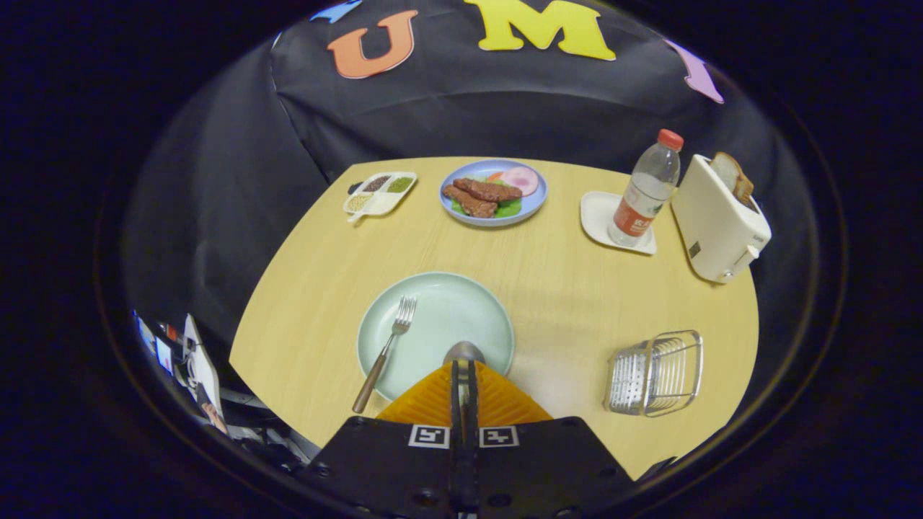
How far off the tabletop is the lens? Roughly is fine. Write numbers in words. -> Twenty-nine centimetres
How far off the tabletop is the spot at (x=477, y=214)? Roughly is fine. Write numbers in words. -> Three centimetres
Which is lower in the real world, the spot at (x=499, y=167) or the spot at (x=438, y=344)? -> The spot at (x=438, y=344)
